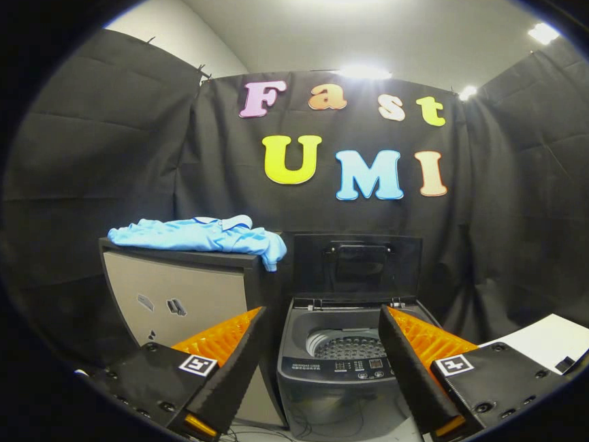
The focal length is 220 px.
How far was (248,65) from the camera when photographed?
1.840 meters

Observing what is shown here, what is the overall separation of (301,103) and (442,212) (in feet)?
3.574

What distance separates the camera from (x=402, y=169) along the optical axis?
106.6 cm

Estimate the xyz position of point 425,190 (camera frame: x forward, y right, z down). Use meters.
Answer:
(1.038, 0.693, -0.194)

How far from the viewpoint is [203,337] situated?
102mm

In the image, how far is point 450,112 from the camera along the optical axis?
104.2cm

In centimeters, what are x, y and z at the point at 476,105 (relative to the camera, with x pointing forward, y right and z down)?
(86.6, 111.4, -87.2)

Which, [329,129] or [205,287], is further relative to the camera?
[329,129]

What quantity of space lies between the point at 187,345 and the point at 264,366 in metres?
0.378

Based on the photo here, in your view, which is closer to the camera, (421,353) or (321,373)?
(421,353)

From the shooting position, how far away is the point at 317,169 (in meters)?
1.151

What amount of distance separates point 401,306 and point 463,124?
1.368 metres

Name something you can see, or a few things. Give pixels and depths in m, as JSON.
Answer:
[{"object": "washing machine", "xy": [338, 370], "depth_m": 0.314}, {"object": "cabinet", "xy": [180, 295], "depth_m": 0.347}]

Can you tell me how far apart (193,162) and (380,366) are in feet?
4.075

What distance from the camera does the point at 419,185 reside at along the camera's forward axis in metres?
1.046

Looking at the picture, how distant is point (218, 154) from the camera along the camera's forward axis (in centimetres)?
112.4

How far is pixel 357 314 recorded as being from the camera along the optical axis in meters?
0.539

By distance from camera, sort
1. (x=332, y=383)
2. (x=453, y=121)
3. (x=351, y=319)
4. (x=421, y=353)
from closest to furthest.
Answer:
1. (x=421, y=353)
2. (x=332, y=383)
3. (x=351, y=319)
4. (x=453, y=121)
